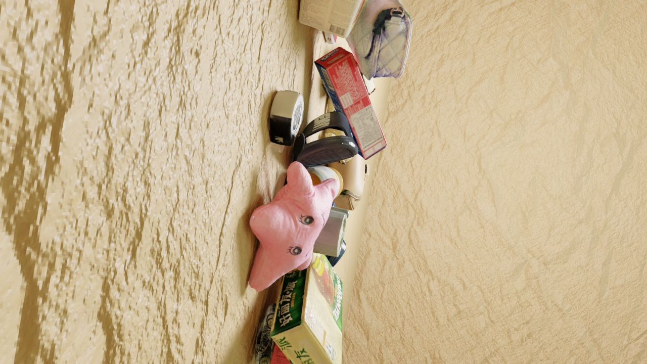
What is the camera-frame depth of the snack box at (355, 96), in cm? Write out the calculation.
Edge pixels: (330, 51), (372, 156)
Physical size parallel to the image plane ≈ 20.6 cm
Size in pixels = √((372 - 330)² + (156 - 51)²) = 113 px
Focal length ≈ 460 px
Distance from the camera = focal length · physical size / size in pixels = 460 · 20.6 / 113 = 83.9 cm
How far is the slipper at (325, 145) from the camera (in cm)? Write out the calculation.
Edge pixels: (291, 160), (355, 140)
Physical size parallel to the image plane ≈ 11.6 cm
Size in pixels = √((355 - 291)² + (160 - 140)²) = 67 px
Distance from the camera = focal length · physical size / size in pixels = 460 · 11.6 / 67 = 79.6 cm
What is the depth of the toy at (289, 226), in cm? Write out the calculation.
Edge pixels: (307, 169), (258, 291)
Physical size parallel to the image plane ≈ 18.7 cm
Size in pixels = √((307 - 258)² + (291 - 169)²) = 131 px
Distance from the camera = focal length · physical size / size in pixels = 460 · 18.7 / 131 = 65.7 cm
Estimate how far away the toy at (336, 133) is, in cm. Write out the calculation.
Edge pixels: (327, 98), (350, 160)
Physical size parallel to the image plane ≈ 14.5 cm
Size in pixels = √((350 - 327)² + (160 - 98)²) = 66 px
Distance from the camera = focal length · physical size / size in pixels = 460 · 14.5 / 66 = 101.1 cm
